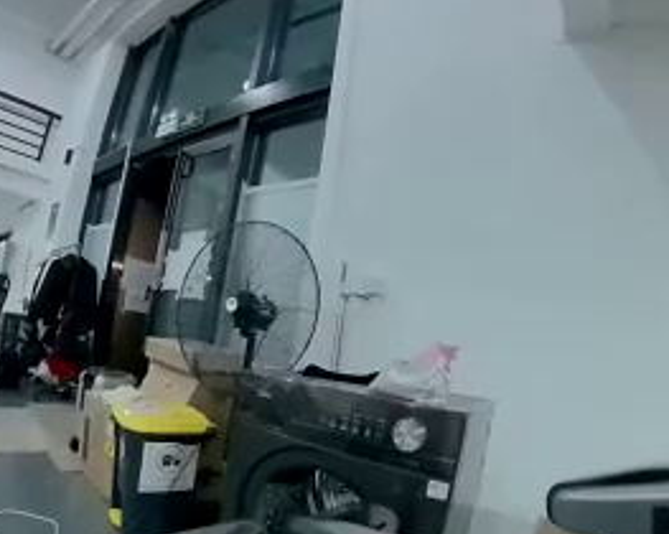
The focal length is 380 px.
Camera-to-machine at (357, 451) range? Round it. Use a full sentence. Don't guess: give skip if it isn't shown.
The camera sees the machine at (357, 451) at a depth of 0.8 m.

